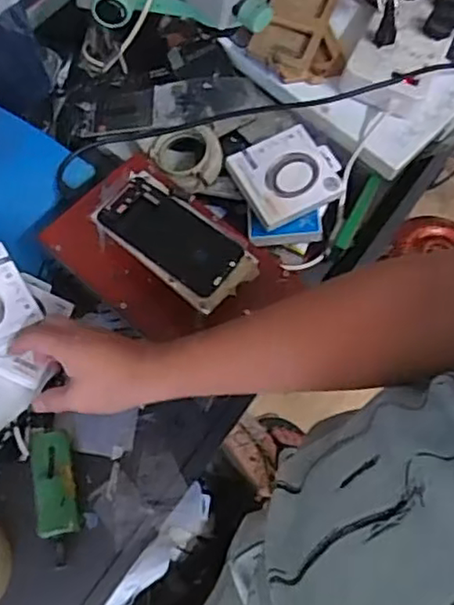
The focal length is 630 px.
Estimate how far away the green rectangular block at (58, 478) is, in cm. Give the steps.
Endpoints: (49, 430), (59, 537)
Real span ≈ 10.9 cm
Span in the image = √((59 − 49)² + (537 − 430)²) = 107 px
Depth = focal length × real span ÷ span in the image = 630 × 10.9 ÷ 107 = 64.2 cm
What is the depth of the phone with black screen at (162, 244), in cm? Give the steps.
Endpoints: (118, 195), (228, 276)
Real span ≈ 13.9 cm
Span in the image = √((228 − 118)² + (276 − 195)²) = 137 px
Depth = focal length × real span ÷ span in the image = 630 × 13.9 ÷ 137 = 63.9 cm
